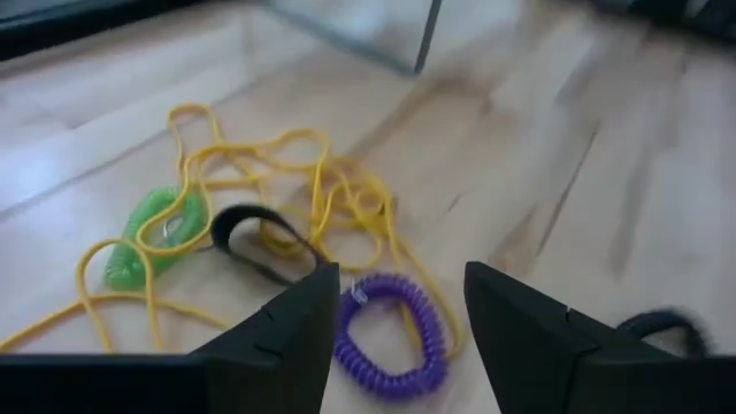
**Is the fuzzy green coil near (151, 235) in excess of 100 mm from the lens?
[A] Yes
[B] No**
[A]

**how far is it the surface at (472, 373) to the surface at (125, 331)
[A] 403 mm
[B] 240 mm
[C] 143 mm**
[C]

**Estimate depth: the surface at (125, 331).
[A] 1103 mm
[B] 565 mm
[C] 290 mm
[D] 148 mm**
[D]

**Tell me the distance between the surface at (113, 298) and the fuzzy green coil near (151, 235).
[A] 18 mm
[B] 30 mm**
[B]

